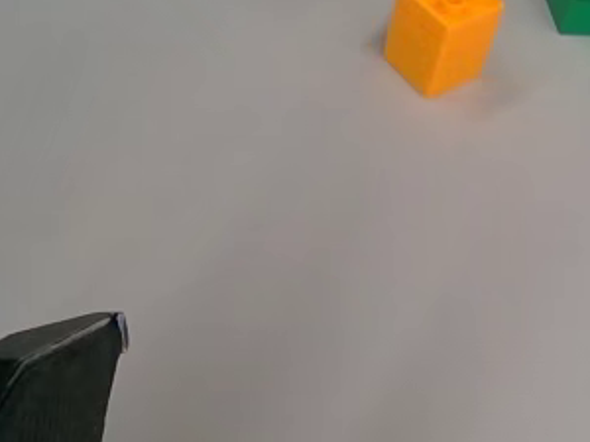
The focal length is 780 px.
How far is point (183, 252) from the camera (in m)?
0.258
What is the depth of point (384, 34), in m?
0.333
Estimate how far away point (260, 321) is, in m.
0.247
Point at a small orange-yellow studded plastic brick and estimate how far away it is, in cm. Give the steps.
Position in the image: (445, 20)
Opposite edges: (393, 9), (489, 44)
Span in pixels = sqrt((489 - 393)^2 + (44 - 9)^2) = 102 px
Physical span: about 4.0 cm
Depth = focal length * physical span / span in pixels = 780 * 4.0 / 102 = 30.6 cm
